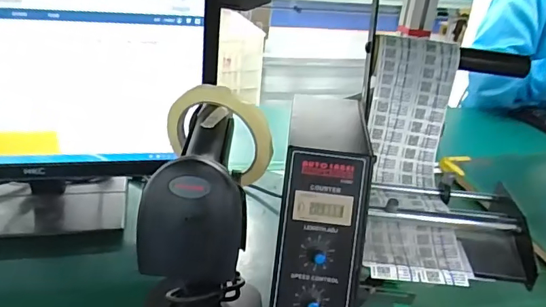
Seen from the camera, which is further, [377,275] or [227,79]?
[227,79]

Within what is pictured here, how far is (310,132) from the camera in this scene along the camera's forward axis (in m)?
0.50

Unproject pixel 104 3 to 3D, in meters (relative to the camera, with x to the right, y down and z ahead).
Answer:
(-0.179, -0.159, 0.509)

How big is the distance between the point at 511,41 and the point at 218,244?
108.7 cm

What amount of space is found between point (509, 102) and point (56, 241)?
3.477 feet

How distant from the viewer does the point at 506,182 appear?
1332 mm

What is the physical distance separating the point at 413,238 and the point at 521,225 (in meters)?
0.10

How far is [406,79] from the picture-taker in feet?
1.57

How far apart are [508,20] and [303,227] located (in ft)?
3.46

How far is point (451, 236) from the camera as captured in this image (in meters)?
0.43

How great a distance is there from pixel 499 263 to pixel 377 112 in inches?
7.02

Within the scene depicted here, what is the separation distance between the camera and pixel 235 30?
1.44 meters

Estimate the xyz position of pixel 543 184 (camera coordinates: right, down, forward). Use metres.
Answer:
(0.698, 0.080, 1.241)

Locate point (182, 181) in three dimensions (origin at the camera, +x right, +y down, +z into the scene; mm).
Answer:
(-58, 18, 307)

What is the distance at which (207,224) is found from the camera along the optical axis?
31.1cm

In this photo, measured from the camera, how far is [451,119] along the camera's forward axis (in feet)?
4.79

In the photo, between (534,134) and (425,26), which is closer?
(425,26)

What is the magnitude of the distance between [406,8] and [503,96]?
568 millimetres

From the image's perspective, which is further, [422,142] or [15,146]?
[15,146]

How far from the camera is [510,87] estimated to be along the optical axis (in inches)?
45.81

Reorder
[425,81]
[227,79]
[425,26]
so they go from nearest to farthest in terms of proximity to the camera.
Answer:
[425,81]
[425,26]
[227,79]

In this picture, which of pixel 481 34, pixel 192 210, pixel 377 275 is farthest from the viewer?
pixel 481 34

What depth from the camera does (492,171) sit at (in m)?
1.38
